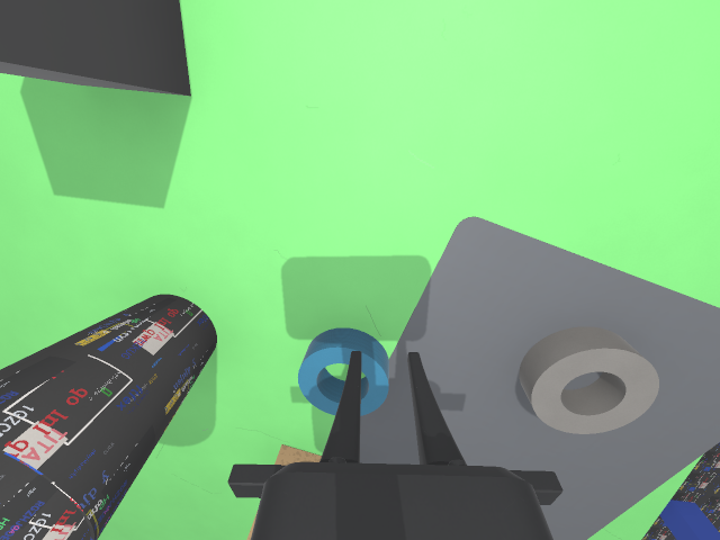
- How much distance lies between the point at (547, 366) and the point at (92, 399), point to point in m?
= 0.210
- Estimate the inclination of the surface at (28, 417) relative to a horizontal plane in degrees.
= 84
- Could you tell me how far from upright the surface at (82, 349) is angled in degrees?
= 7
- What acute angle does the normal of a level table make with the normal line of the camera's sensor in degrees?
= 25
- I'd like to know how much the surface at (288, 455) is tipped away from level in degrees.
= 90
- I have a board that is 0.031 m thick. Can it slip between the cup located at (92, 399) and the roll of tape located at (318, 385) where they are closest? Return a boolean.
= true
